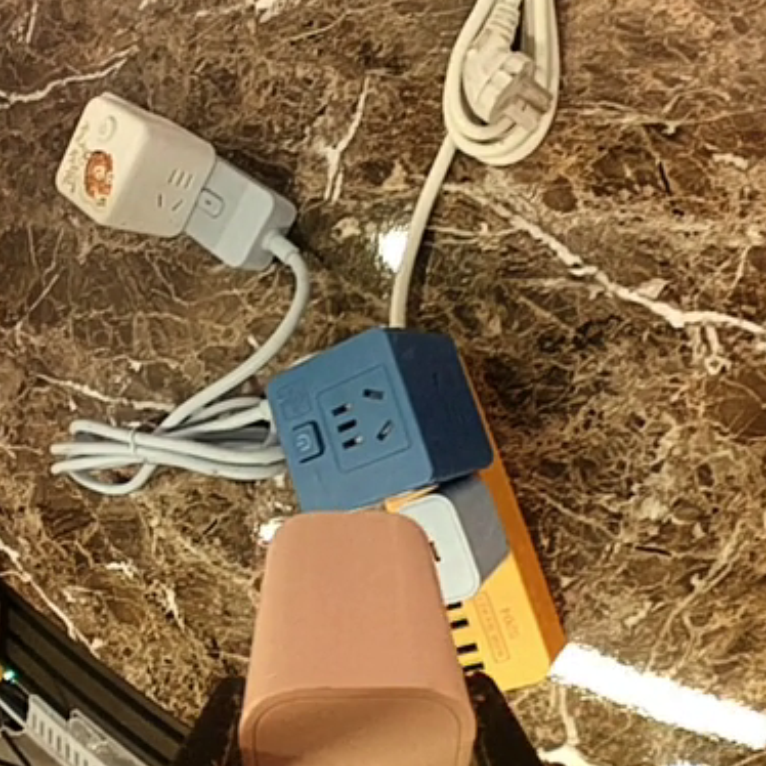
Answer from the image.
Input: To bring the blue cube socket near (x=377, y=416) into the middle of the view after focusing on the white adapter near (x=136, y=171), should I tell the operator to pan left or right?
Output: right
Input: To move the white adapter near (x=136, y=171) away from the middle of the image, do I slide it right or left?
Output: left
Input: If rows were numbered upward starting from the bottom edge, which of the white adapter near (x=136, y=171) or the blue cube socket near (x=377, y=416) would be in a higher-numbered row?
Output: the white adapter
